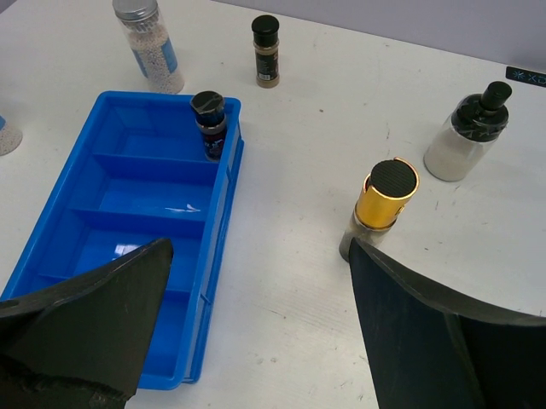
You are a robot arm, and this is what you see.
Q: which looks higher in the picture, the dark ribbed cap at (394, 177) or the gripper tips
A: the dark ribbed cap at (394, 177)
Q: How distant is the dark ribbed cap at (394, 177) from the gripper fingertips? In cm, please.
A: 17.4
